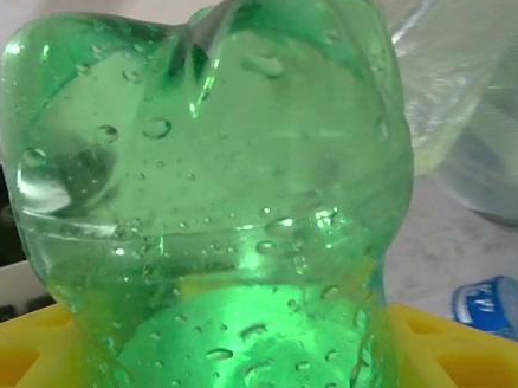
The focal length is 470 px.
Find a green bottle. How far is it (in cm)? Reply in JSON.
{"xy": [208, 170], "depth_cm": 6.7}
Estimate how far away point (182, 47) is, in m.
0.075
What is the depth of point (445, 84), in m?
0.318
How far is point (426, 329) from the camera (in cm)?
7.8
